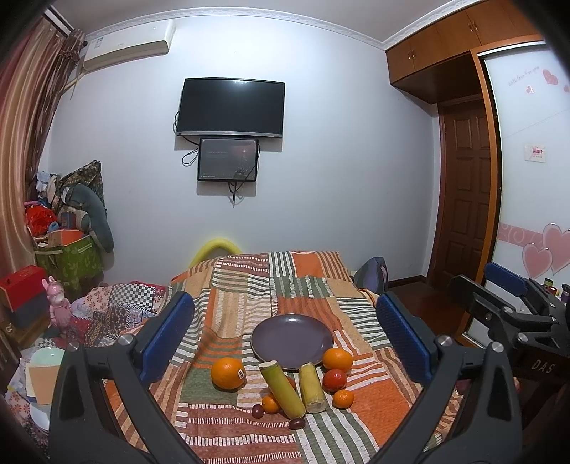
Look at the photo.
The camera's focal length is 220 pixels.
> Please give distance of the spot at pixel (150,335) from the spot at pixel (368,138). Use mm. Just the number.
1932
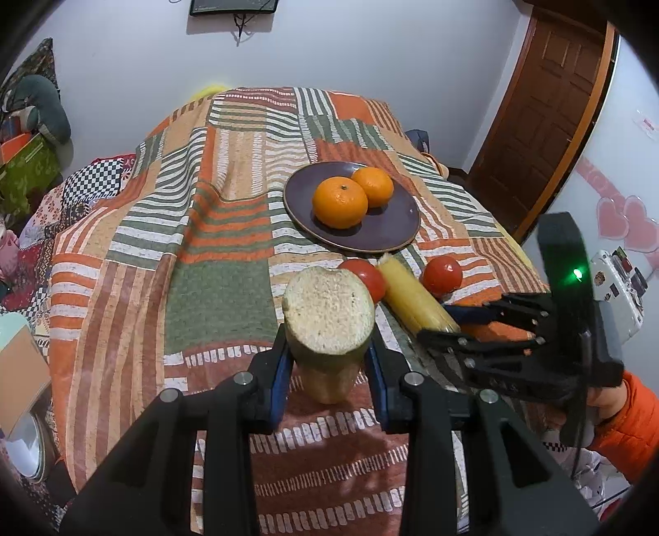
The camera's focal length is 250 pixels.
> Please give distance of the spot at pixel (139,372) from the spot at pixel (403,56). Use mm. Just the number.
1756
